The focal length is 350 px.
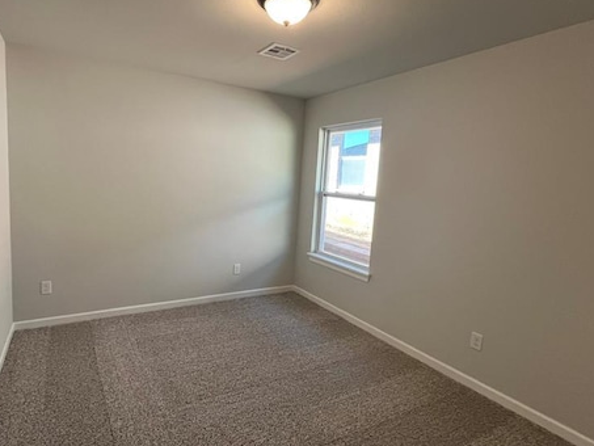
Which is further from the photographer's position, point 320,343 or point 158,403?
point 320,343

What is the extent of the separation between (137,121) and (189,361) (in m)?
2.11

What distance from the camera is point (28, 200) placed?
2.60 m

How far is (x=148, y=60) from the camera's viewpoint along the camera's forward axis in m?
2.76

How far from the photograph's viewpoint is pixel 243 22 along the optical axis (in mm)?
2071

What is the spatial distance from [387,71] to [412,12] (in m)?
1.04

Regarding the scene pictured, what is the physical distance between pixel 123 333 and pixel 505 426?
2.76 meters

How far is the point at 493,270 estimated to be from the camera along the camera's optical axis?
2.52 metres

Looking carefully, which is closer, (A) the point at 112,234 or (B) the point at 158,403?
(B) the point at 158,403

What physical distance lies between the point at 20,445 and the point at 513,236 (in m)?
3.04

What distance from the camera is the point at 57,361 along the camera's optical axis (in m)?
2.34

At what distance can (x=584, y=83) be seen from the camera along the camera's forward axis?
2104 mm

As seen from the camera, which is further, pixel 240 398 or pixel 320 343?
pixel 320 343

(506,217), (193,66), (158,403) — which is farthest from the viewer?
(193,66)

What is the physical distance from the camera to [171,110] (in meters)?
3.16

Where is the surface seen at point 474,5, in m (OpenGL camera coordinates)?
(0.89, 1.12, -1.90)

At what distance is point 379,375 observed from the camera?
8.74 feet

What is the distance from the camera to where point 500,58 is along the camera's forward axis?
7.97ft

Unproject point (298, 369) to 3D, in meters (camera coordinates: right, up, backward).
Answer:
(-0.01, -1.07, -2.63)

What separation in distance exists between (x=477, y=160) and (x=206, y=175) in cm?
234

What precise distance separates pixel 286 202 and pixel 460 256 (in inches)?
79.3

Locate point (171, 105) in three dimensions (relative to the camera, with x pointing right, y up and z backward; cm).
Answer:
(-121, 112, -315)

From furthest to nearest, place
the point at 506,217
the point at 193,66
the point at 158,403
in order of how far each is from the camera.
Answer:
the point at 193,66, the point at 506,217, the point at 158,403
